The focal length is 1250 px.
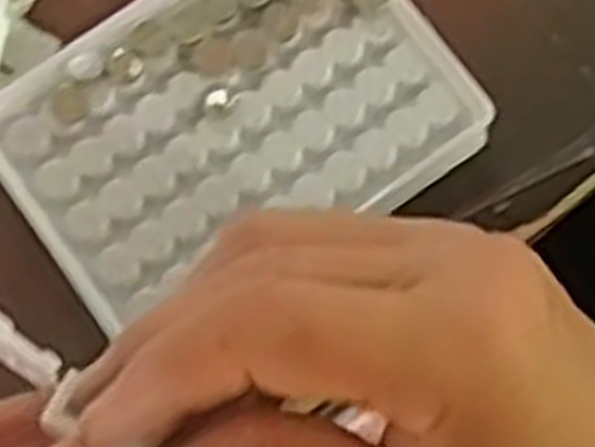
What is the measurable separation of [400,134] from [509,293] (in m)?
0.135

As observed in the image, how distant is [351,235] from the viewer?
10.30 inches

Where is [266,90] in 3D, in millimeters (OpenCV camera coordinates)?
(-9, -40, 376)

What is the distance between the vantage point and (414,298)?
0.785ft

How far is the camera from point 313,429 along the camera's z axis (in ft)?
0.848

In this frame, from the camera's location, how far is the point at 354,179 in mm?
371

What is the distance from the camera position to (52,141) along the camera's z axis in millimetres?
373

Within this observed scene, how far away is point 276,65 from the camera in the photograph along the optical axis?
0.379m

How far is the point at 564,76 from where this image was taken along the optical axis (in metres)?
0.401

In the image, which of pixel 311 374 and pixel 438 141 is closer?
pixel 311 374

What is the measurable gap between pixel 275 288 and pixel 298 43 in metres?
0.157

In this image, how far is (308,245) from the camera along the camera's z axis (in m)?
0.258

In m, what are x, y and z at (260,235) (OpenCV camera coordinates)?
(-0.008, 0.003, 0.267)

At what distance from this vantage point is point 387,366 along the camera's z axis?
0.233 meters

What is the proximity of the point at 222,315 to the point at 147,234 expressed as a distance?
0.137 metres

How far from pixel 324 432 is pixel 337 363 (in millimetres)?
30

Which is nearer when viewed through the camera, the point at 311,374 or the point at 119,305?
the point at 311,374

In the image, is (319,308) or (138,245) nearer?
(319,308)

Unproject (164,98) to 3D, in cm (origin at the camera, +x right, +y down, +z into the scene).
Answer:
(-4.0, -3.7, 37.6)

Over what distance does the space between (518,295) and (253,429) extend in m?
0.061

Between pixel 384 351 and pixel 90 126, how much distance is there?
17.0 centimetres
